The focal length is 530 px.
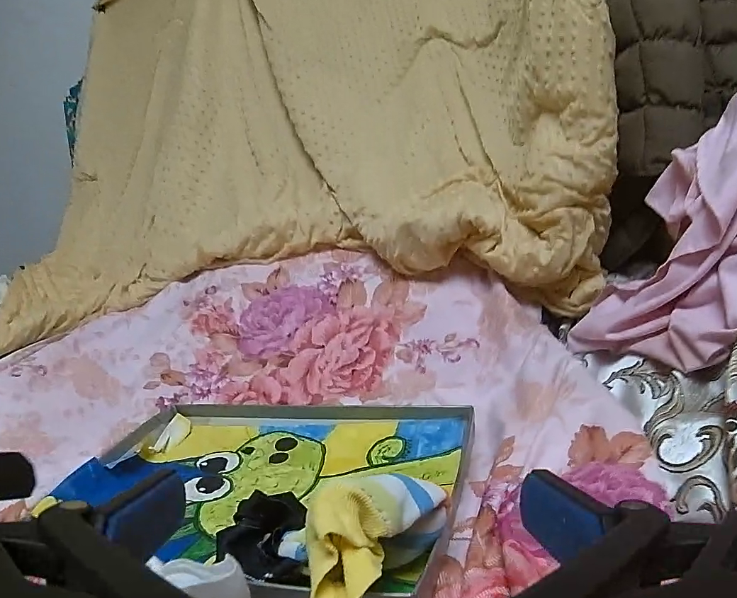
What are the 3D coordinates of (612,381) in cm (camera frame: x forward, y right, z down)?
(45.7, 23.2, 7.4)

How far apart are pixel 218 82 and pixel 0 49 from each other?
96.9 cm

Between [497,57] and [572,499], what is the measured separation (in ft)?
2.991

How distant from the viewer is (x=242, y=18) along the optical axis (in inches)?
39.35

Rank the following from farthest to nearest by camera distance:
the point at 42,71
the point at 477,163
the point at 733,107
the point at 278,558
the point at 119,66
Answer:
the point at 42,71, the point at 119,66, the point at 477,163, the point at 733,107, the point at 278,558

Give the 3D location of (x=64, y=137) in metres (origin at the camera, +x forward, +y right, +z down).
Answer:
(1.267, -0.852, -0.479)

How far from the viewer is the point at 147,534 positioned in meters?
0.099

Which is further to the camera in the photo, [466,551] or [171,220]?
[171,220]

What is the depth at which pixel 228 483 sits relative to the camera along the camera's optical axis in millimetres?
464

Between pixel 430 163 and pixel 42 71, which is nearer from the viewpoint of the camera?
pixel 430 163

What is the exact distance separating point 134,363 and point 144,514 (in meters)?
0.626

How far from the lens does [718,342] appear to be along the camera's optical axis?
1.219 ft

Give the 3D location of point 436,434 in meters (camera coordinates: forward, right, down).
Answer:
(0.480, 0.064, 0.127)

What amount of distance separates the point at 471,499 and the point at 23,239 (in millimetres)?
1531

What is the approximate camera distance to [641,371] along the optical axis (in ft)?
1.455

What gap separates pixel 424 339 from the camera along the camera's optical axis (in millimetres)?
646

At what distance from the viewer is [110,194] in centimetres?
105.1

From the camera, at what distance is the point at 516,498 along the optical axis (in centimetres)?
36.2

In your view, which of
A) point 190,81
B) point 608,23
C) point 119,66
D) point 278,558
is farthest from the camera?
point 119,66

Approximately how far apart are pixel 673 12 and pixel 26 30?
1.636m

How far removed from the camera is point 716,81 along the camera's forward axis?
574 mm

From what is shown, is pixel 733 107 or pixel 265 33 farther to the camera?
pixel 265 33

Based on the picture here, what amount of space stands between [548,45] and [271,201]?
492 mm
